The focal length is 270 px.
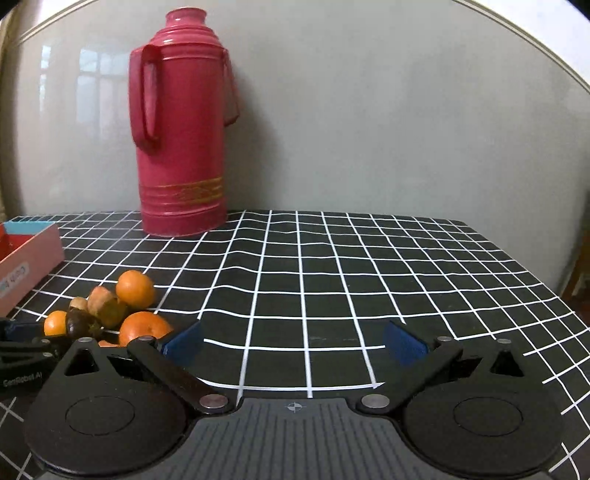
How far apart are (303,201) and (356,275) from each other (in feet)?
0.820

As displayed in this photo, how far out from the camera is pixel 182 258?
33.0 centimetres

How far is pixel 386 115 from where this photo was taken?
45.5 centimetres

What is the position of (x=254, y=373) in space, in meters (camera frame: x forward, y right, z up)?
(0.184, -0.028, -0.085)

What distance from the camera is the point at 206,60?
0.296 m

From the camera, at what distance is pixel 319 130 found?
467 millimetres

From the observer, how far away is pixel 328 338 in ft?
0.726

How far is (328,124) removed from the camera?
18.21 inches

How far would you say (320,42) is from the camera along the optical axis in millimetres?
393

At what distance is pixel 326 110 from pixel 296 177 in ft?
0.466

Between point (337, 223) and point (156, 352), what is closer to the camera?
point (156, 352)

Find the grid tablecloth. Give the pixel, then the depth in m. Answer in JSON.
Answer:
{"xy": [332, 281], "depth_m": 0.301}

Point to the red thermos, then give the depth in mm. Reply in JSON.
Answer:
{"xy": [181, 126], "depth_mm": 321}

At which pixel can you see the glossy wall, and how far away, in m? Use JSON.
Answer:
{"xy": [89, 85], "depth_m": 0.388}

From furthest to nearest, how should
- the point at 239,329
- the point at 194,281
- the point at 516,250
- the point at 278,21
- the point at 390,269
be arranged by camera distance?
1. the point at 516,250
2. the point at 278,21
3. the point at 390,269
4. the point at 194,281
5. the point at 239,329

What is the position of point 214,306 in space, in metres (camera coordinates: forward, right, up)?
(0.248, -0.074, -0.048)

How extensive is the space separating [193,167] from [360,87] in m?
0.334

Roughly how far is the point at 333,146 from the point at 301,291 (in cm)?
31.8

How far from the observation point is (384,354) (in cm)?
20.4

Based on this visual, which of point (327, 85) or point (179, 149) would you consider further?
point (327, 85)
